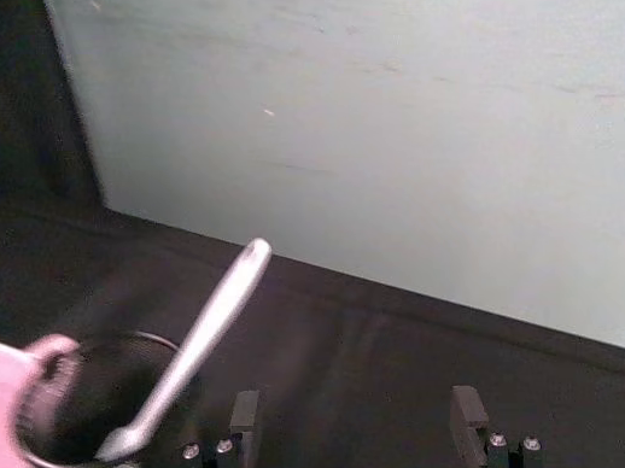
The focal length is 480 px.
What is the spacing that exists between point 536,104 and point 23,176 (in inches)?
36.06

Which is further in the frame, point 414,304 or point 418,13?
point 418,13

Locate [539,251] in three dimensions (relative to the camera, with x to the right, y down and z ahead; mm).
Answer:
(355, 27, 731)

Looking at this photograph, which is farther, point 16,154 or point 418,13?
point 16,154

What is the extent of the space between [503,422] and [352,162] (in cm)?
49.4

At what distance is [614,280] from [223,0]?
28.73 inches

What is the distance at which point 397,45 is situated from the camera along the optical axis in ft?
2.118

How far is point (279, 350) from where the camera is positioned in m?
0.414

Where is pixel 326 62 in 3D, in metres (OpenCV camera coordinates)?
(0.021, -0.254, 0.697)

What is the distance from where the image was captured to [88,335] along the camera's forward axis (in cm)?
42.9

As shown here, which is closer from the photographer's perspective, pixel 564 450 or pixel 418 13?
pixel 564 450

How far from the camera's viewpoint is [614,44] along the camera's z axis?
21.66 inches

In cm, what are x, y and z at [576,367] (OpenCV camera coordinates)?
(22.4, 11.3, 39.6)

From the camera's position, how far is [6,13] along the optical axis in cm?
78.9

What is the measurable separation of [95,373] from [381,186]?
1.849ft

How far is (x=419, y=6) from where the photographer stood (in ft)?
2.000

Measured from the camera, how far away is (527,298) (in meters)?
0.787

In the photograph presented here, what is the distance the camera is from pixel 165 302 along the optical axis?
460mm

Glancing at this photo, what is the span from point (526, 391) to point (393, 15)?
492 millimetres

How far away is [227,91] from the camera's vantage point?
2.584 ft

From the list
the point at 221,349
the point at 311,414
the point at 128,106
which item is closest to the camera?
the point at 311,414

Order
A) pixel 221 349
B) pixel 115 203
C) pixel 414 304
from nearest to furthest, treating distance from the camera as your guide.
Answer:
pixel 221 349
pixel 414 304
pixel 115 203

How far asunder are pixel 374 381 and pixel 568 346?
178 millimetres
